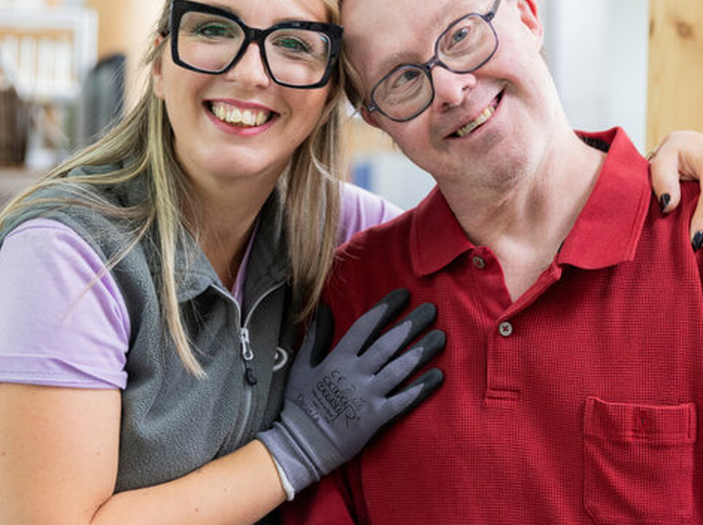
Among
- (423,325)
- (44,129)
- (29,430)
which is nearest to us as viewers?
(29,430)

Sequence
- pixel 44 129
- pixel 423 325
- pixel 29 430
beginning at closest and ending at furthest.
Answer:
pixel 29 430, pixel 423 325, pixel 44 129

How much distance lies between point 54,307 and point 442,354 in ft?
1.54

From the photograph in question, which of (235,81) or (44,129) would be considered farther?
(44,129)

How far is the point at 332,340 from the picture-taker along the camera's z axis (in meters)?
1.53

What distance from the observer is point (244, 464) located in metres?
1.35

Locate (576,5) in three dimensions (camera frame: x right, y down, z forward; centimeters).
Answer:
(146, -167, 751)

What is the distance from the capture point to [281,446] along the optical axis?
1.38 meters

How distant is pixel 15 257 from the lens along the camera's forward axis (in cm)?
126

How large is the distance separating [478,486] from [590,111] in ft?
21.1

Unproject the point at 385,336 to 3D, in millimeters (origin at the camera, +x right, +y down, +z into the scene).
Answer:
(42, 91, 1427)

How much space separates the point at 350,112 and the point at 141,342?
48 cm

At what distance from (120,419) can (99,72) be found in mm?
3238

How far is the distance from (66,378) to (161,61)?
454mm

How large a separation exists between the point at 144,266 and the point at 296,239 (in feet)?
0.86

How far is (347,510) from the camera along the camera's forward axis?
1.47 m

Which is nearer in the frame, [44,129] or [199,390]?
[199,390]

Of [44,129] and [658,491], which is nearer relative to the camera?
[658,491]

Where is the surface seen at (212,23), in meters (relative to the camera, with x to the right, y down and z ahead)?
(-0.17, -0.29, 1.41)

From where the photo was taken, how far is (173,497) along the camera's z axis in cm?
129

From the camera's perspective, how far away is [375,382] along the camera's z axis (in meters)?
1.40

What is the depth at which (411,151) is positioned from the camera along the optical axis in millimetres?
1427

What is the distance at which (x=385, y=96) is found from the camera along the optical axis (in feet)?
4.68
